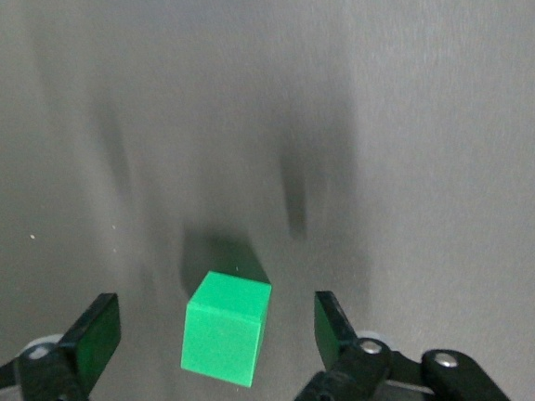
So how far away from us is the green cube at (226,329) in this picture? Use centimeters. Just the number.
15.8

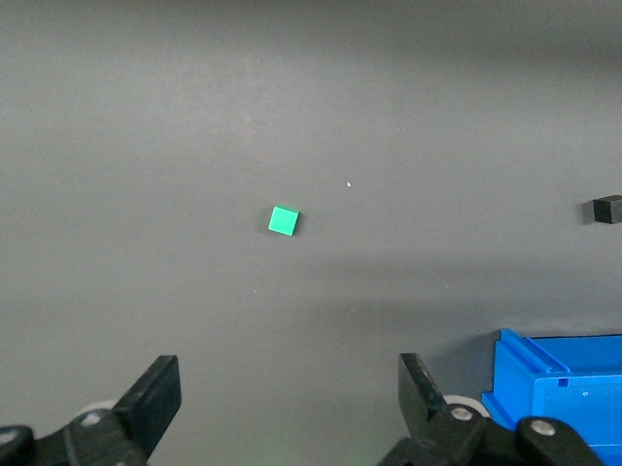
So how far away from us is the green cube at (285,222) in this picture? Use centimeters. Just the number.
57.4

